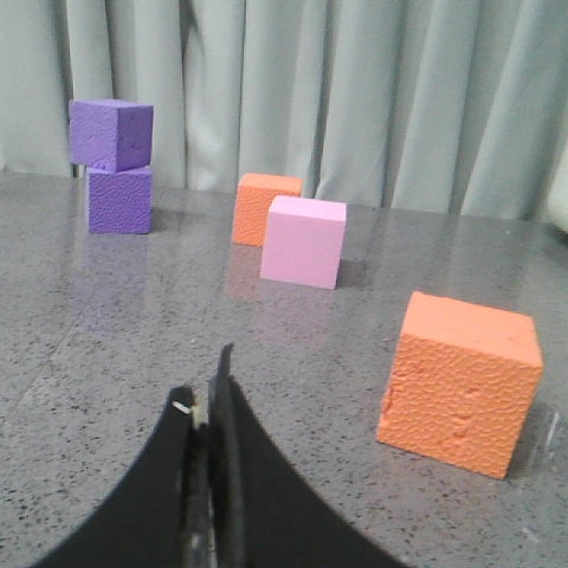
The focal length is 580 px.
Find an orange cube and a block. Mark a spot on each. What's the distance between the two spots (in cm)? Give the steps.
Orange cube: pixel (258, 188), depth ~ 53.6 cm
Block: pixel (468, 363), depth ~ 25.0 cm
Gap across the image ~ 13.2 cm
Depth gap = 53.6 - 25.0 = 28.6 cm
Distance = sqrt(gap across the image**2 + depth gap**2) = sqrt(13.2**2 + 28.6**2) = 31.5 cm
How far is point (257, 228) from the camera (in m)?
0.55
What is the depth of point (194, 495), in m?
0.09
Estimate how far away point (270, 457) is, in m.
0.09
